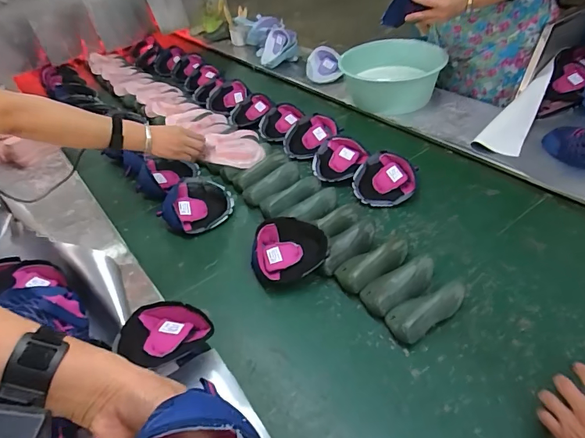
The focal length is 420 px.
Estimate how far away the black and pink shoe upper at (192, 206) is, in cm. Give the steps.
Edges: (161, 206), (234, 206)
Physical span ≈ 17.1 cm
Span in pixels = 234 - 161 = 73 px
Distance = focal length · physical span / span in pixels = 420 · 17.1 / 73 = 98.4 cm
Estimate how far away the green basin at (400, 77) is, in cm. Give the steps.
Edges: (338, 61), (448, 61)
Physical span ≈ 34.6 cm
Span in pixels = 448 - 338 = 110 px
Distance = focal length · physical span / span in pixels = 420 · 34.6 / 110 = 132.1 cm
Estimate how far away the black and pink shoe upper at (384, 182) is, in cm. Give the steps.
Edges: (351, 183), (417, 183)
Physical span ≈ 15.4 cm
Span in pixels = 417 - 351 = 66 px
Distance = focal length · physical span / span in pixels = 420 · 15.4 / 66 = 98.0 cm
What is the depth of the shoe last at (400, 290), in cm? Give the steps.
Edges: (364, 305), (433, 262)
Physical span ≈ 14.7 cm
Span in pixels = √((433 - 364)² + (305 - 262)²) = 81 px
Distance = focal length · physical span / span in pixels = 420 · 14.7 / 81 = 76.2 cm
